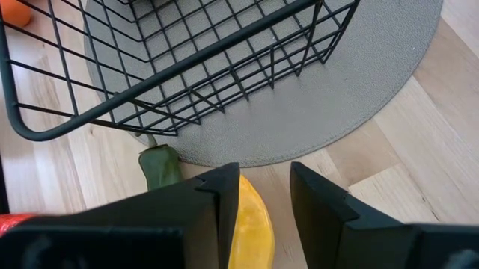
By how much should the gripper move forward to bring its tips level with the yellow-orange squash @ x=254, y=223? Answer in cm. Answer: 3.9 cm
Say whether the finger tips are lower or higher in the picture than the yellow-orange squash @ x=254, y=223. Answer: Higher
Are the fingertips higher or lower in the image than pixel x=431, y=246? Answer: Higher
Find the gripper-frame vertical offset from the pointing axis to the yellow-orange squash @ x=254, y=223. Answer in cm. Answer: Down by 6.0 cm
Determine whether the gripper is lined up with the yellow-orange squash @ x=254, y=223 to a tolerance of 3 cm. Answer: No
